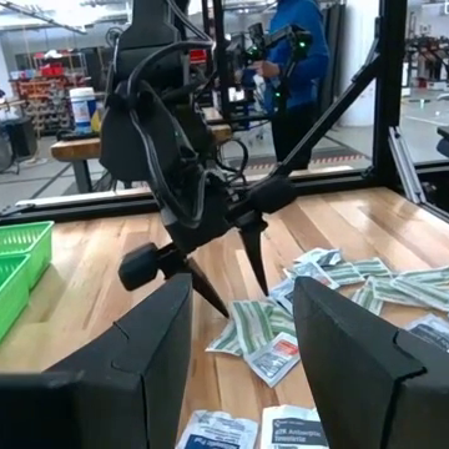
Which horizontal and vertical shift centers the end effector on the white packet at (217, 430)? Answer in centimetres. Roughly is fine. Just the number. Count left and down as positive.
[1, 18]
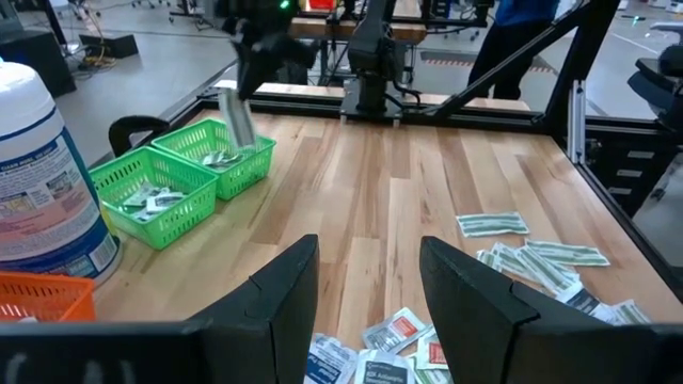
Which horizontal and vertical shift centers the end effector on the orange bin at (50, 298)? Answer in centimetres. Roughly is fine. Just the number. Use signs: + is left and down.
[28, 14]
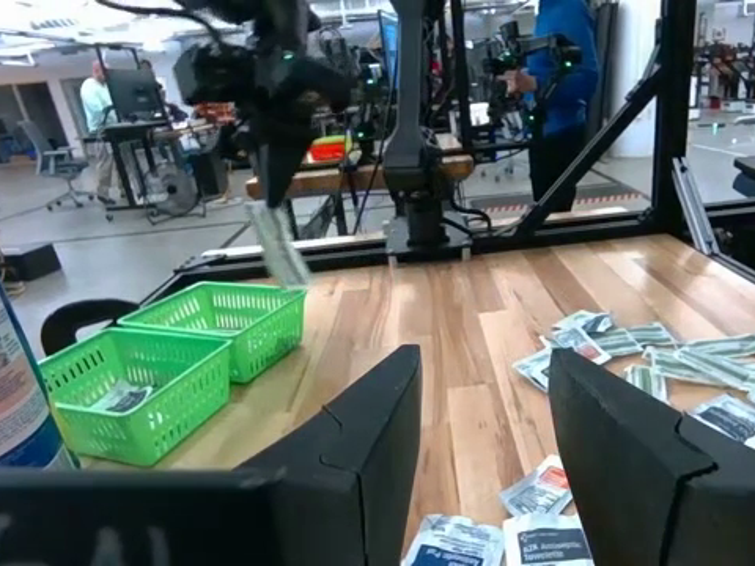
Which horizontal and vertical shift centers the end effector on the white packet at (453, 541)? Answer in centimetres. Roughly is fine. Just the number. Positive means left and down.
[1, 18]
